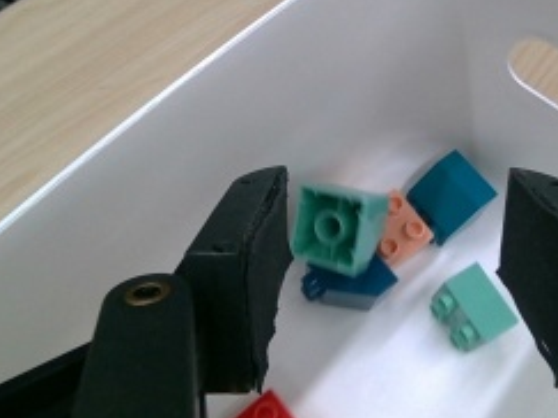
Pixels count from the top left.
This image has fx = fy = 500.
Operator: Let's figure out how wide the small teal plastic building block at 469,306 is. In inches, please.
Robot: 1.1 inches.
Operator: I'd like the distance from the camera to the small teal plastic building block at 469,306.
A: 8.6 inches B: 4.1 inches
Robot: A
